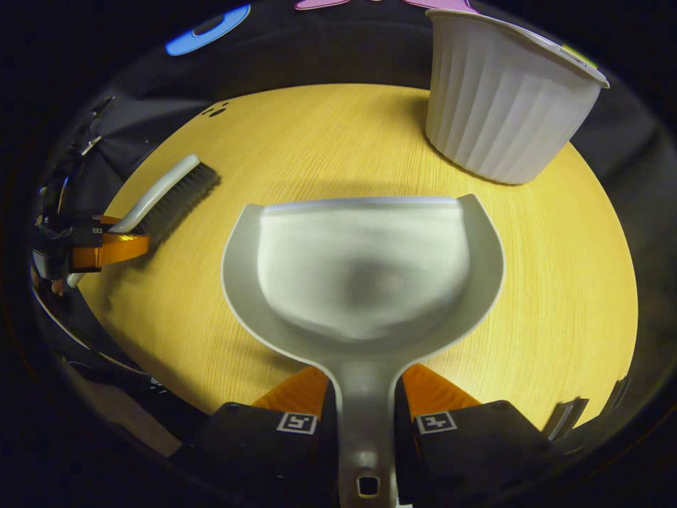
**what's the real distance pixel (525, 229) to pixel (242, 138)
Roughly is fine.**
Just about 17 inches.

**what's the real distance pixel (446, 417) to pixel (238, 154)
Roughly is fine.**
Just about 15 inches.

**what's the real distance pixel (238, 407) to pixel (266, 276)
Roughly is fine.**
Just about 5 inches.

